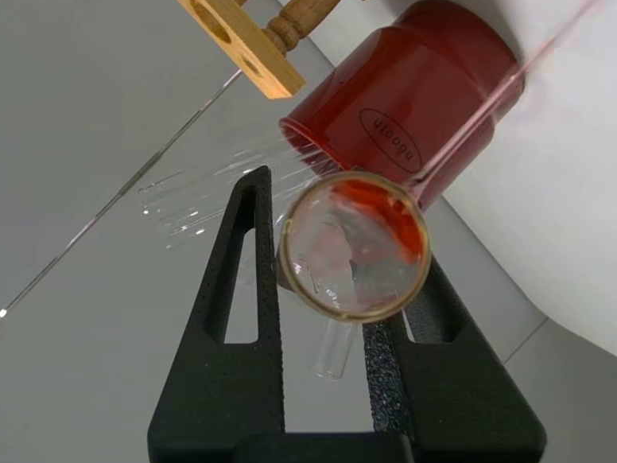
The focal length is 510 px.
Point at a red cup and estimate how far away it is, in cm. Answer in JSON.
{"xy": [386, 112], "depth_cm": 21.6}
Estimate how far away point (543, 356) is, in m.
0.558
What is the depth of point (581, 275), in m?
0.366
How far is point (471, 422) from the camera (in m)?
0.069
